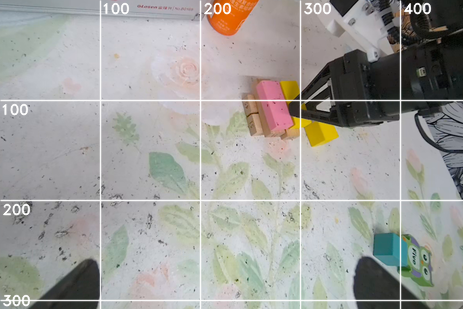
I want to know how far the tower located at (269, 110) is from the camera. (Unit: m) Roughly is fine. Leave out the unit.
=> 0.33
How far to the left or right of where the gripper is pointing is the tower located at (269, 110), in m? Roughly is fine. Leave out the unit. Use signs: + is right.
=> 0.05
